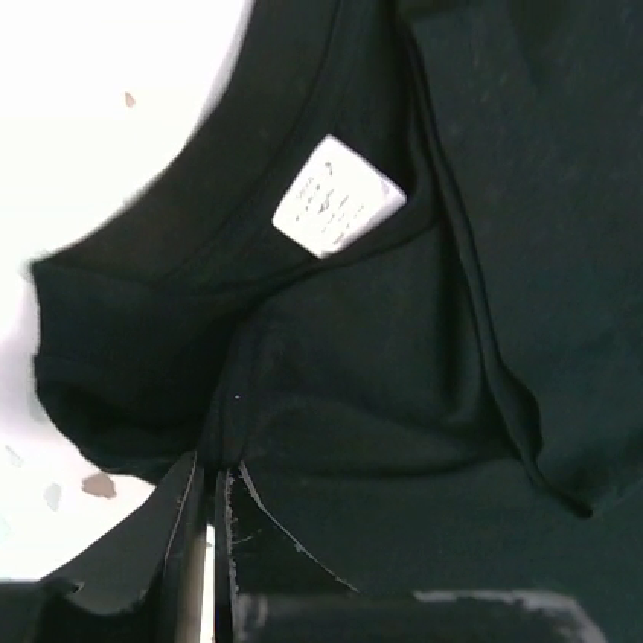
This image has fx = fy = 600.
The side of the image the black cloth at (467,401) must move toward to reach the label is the left.
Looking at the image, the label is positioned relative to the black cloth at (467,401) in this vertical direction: up.
